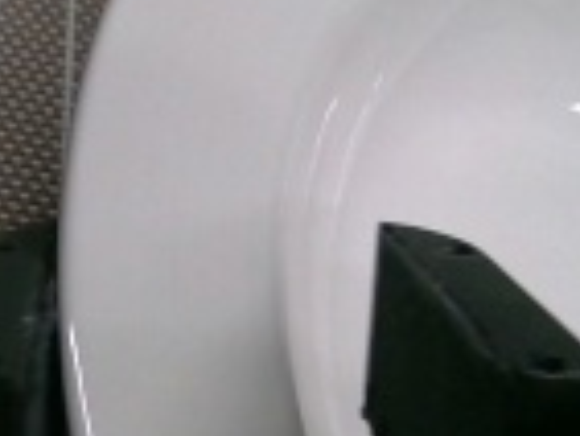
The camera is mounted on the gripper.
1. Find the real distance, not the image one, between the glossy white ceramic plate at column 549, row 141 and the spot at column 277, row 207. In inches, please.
3.5
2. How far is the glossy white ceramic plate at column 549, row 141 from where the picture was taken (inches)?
6.8
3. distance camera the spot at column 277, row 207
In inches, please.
3.9
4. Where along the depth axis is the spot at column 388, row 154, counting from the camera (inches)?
5.7
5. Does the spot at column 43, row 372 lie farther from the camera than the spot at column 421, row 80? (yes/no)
no
